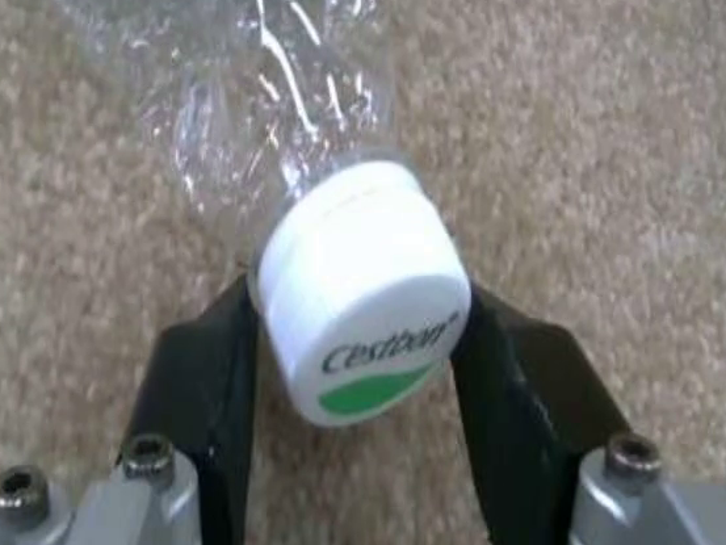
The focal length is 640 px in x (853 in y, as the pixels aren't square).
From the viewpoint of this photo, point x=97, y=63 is 133 millimeters away.
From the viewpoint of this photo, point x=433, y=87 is 180 millimeters away.
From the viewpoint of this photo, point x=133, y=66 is 132 millimeters away.
